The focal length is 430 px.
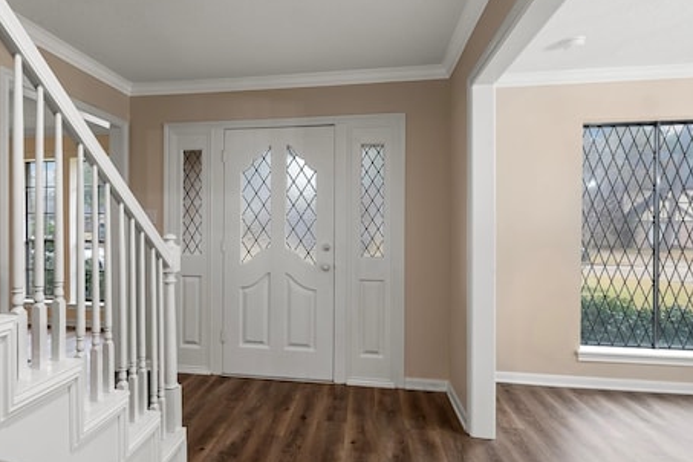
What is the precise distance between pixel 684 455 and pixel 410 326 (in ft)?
5.29

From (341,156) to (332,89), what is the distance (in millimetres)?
539

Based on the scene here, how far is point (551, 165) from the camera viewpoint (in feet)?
11.6

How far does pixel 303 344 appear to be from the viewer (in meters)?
3.42

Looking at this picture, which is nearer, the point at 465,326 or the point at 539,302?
the point at 465,326

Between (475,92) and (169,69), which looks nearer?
(475,92)

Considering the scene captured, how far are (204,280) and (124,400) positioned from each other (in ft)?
6.70

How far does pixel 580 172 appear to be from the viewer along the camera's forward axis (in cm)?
352

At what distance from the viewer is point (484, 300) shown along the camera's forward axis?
8.57 feet

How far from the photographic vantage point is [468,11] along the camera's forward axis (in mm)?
2433

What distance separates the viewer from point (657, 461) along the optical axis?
2444mm

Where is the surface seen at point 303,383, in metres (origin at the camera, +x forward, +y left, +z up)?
(3.38, 0.36, -1.21)

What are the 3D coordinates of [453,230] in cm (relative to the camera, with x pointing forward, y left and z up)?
(321, -75, 1)

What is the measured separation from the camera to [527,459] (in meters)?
2.37

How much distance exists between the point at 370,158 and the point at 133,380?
2.39m

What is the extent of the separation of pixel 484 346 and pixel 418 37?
194cm

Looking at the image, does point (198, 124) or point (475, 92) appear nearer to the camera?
point (475, 92)

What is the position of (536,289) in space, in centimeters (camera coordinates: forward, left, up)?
(354, -144, -46)

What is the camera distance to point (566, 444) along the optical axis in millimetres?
2571

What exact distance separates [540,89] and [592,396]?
7.61ft

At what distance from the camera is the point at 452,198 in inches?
128
